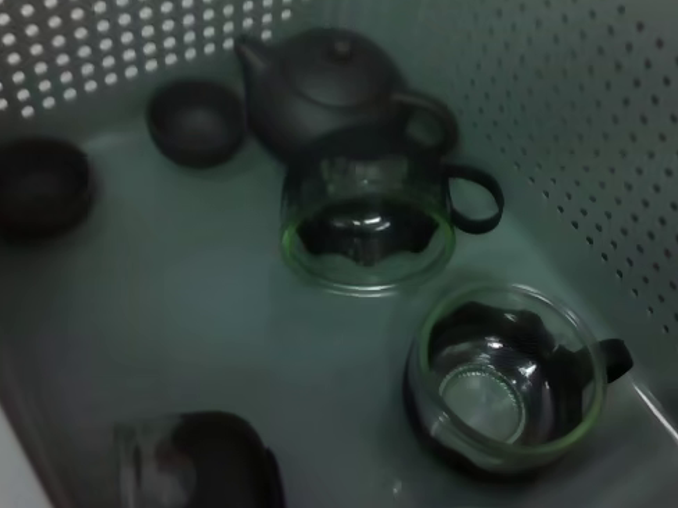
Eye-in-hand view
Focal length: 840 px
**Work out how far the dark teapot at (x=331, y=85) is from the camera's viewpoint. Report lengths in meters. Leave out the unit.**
0.396

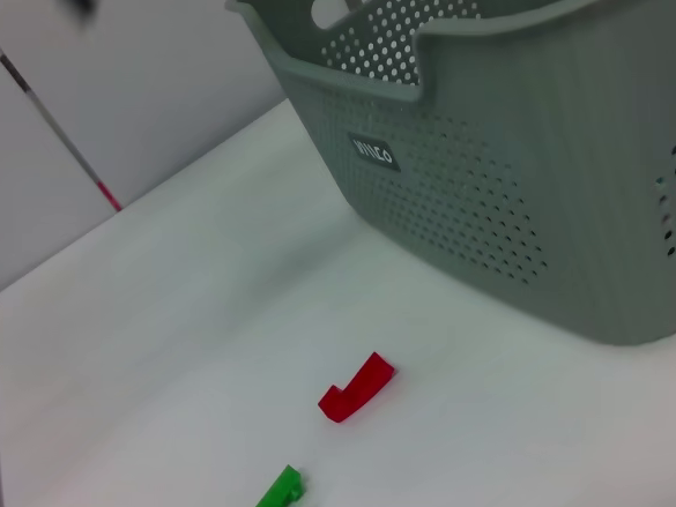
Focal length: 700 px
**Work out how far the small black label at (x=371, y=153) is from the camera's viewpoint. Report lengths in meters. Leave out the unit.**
0.448

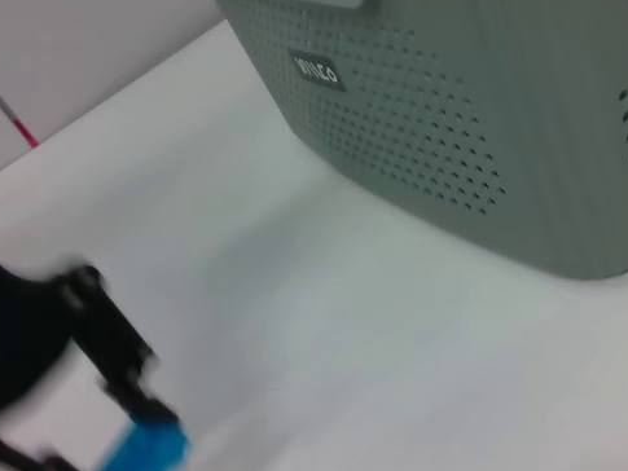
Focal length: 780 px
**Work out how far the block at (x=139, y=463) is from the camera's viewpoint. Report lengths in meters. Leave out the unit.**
0.341

